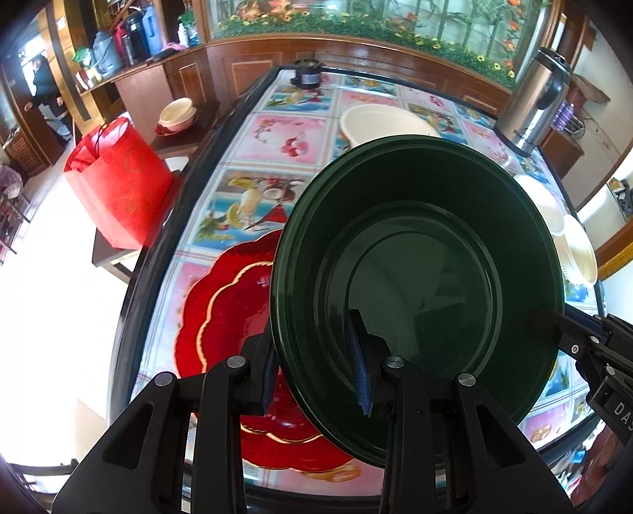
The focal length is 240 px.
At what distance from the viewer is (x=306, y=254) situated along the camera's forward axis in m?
0.108

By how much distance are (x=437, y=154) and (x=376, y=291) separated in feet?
0.291

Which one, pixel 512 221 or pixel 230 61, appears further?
pixel 230 61

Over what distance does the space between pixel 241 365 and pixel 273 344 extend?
1.7 centimetres

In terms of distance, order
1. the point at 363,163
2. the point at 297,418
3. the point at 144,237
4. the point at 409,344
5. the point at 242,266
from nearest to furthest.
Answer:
the point at 363,163
the point at 409,344
the point at 297,418
the point at 242,266
the point at 144,237

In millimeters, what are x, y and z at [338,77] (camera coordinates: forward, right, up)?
(465, 60, 434)

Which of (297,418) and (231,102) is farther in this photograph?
(231,102)

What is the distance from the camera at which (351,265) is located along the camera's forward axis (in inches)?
5.60

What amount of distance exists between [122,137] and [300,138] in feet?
1.238

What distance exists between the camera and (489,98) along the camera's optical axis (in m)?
0.860

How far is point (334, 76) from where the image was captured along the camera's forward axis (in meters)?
0.465

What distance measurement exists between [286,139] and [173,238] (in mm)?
220

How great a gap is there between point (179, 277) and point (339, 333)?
192 millimetres

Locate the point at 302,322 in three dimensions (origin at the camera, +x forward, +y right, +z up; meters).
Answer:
(0.096, -0.005, -0.025)

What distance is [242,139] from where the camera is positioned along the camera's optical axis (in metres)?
0.341

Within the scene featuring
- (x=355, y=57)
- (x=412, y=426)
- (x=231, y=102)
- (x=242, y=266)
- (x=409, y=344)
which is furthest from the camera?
(x=231, y=102)

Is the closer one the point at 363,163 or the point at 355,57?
the point at 363,163

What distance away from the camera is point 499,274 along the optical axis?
0.139m

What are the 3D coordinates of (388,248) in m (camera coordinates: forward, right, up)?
(0.146, 0.046, 0.006)

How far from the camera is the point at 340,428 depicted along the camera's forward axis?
79 mm

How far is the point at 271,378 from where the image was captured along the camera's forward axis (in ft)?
0.258

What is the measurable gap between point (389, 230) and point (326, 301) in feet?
0.192

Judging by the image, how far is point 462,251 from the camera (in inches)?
5.83
